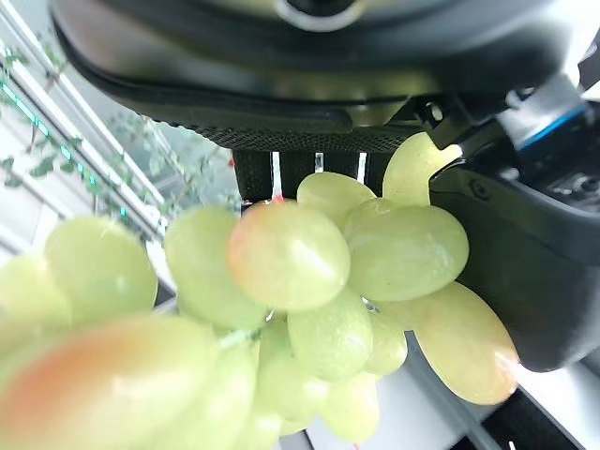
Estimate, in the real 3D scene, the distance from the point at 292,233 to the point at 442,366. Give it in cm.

about 6.0 cm

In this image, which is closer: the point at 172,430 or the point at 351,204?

the point at 172,430

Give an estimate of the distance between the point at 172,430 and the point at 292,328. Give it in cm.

about 3.4 cm

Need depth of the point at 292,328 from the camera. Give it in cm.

about 7.7 cm

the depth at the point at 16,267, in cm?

about 8.5 cm

